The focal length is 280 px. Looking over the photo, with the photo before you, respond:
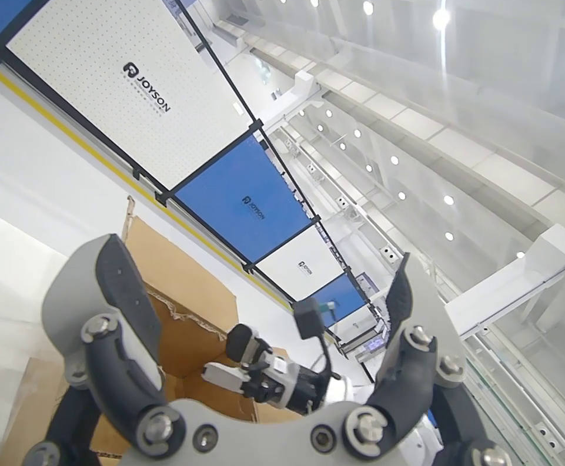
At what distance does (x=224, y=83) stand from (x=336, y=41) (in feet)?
29.564

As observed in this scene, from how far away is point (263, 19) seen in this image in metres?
9.894

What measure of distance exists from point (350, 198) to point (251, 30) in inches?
274.18

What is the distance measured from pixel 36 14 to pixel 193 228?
2.012m

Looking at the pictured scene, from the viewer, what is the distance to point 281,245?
3.771 meters

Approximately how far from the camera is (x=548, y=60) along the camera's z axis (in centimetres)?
514.2

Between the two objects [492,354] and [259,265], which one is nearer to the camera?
[259,265]

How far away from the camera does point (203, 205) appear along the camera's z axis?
294.1 centimetres

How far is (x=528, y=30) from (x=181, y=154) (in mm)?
6843

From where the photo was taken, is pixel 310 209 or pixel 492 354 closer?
pixel 310 209

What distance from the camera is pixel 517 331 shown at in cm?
844.0

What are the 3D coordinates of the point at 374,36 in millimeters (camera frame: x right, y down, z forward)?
(2632, -5687, 8193)

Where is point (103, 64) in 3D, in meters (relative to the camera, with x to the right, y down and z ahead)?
(-1.232, -1.164, 1.823)

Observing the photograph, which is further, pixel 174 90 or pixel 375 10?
pixel 375 10

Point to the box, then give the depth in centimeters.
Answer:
(175,306), 45.9 centimeters

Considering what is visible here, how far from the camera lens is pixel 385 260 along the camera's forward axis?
907.2cm

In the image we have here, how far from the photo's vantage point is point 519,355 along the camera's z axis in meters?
8.117

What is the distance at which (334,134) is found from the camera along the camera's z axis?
11.179 m
